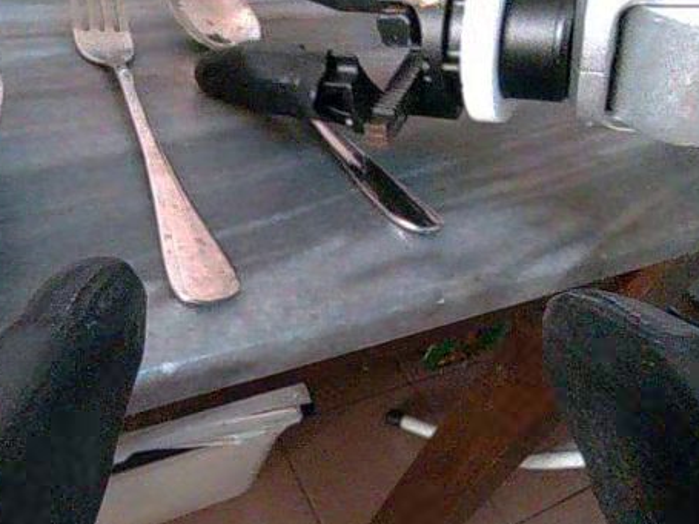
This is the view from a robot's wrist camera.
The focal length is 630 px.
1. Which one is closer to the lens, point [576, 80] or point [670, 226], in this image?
Going with point [576, 80].
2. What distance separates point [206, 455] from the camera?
Estimated at 74 cm.
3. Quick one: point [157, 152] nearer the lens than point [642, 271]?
Yes.
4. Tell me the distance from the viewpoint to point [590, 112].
Somewhere near 20 cm.
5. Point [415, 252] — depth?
It's roughly 23 cm from the lens.
